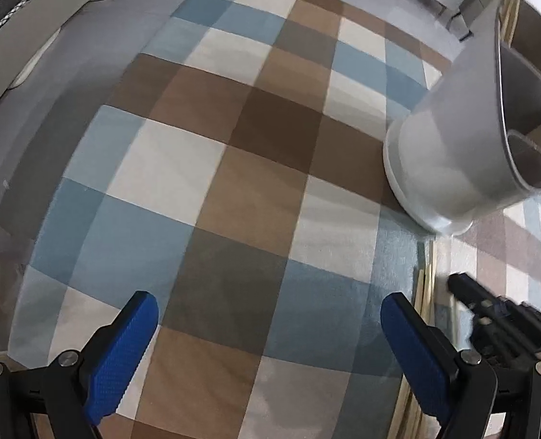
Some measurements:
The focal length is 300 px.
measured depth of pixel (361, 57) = 28.2 centimeters
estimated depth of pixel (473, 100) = 13.1 centimeters
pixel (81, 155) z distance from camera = 17.1 centimeters
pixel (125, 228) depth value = 16.6 centimeters
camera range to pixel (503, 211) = 27.4 centimeters
